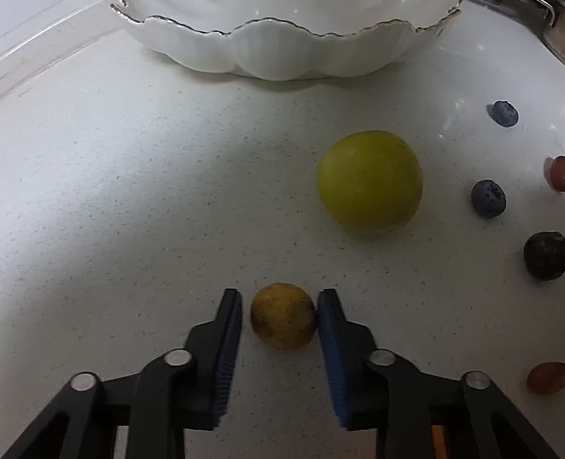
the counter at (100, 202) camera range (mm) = 167
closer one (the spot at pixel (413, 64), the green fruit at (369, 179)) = green fruit at (369, 179)
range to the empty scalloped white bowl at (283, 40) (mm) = 137
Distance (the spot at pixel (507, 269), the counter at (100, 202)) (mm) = 234
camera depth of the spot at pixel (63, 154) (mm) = 186
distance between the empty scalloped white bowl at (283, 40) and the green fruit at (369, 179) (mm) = 81
